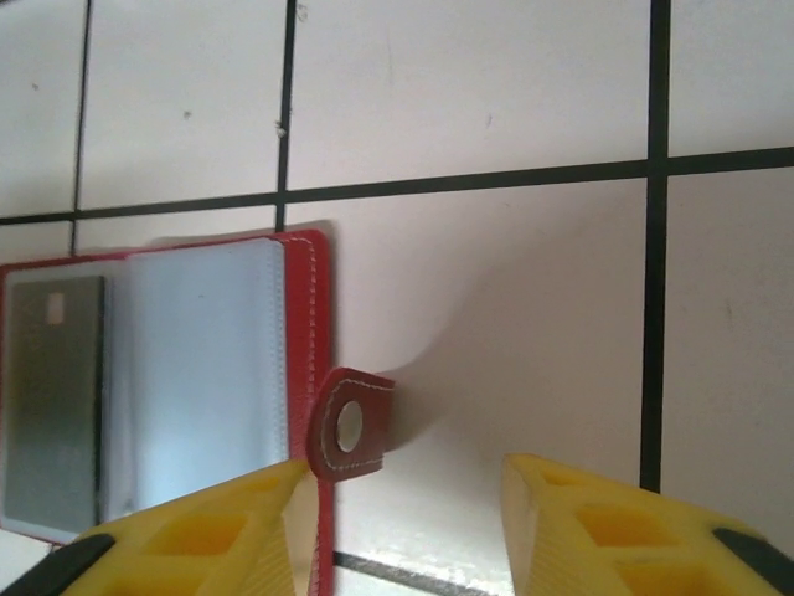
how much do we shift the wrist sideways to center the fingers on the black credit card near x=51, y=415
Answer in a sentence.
The lateral move that lines the hand up with the black credit card near x=51, y=415 is 127 millimeters left.
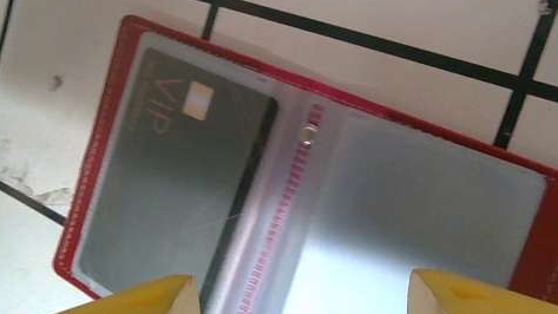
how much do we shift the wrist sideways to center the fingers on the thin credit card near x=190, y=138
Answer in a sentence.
The lateral move that lines the hand up with the thin credit card near x=190, y=138 is 35 millimeters left.
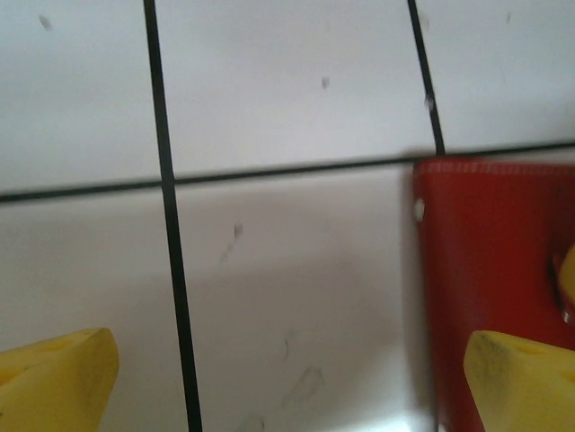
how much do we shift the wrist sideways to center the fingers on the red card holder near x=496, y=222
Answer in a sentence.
The lateral move that lines the hand up with the red card holder near x=496, y=222 is 73 millimeters right.
